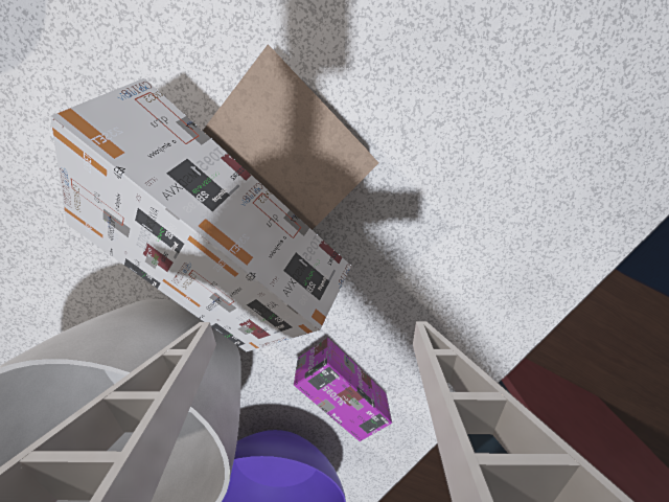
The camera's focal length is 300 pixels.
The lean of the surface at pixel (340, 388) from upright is 90°.
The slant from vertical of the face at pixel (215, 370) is 11°.
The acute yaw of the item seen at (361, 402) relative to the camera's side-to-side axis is 50°.
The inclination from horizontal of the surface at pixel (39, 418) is 79°.
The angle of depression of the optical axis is 68°.
